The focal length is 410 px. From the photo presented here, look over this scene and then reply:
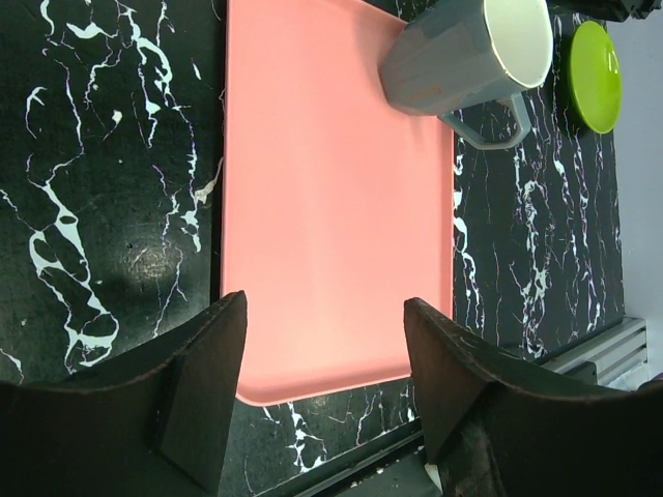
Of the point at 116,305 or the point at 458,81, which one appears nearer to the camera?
the point at 116,305

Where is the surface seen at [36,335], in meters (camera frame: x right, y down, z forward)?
(-0.156, 0.044, 0.210)

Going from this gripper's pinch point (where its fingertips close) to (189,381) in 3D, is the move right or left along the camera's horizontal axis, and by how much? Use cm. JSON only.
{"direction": "left", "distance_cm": 2.9}

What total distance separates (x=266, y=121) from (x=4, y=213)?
161mm

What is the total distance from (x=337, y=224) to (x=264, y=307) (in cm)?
8.7

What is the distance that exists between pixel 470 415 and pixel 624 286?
76.8cm

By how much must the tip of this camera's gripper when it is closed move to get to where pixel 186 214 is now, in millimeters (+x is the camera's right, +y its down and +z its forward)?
(-90, -43, 105)

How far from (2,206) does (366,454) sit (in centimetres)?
30.5

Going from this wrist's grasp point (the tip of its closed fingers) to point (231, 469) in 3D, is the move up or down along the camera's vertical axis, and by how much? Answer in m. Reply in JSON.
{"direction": "down", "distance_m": 0.127}

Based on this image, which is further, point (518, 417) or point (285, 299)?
point (285, 299)

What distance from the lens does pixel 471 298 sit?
1.366 feet

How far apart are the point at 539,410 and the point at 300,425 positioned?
0.890 ft

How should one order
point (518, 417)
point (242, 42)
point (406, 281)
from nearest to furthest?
1. point (518, 417)
2. point (242, 42)
3. point (406, 281)

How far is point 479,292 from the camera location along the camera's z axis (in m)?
0.423

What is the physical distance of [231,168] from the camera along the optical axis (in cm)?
26.7

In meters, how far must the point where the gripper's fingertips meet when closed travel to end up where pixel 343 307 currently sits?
0.172

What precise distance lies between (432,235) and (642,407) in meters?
0.343

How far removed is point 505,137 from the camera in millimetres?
455

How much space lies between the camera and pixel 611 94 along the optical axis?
58.4 centimetres

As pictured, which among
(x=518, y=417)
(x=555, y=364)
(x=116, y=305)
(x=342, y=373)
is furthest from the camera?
(x=555, y=364)

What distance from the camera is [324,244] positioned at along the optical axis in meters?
0.310

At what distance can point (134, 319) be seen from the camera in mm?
236

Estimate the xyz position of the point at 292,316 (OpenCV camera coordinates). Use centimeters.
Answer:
(-2.9, 4.6, 29.3)

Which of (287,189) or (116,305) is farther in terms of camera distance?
(287,189)

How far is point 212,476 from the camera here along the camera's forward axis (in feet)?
0.346

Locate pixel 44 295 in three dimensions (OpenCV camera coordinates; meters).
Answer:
(-0.153, 0.023, 0.212)

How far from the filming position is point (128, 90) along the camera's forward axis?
0.236 metres
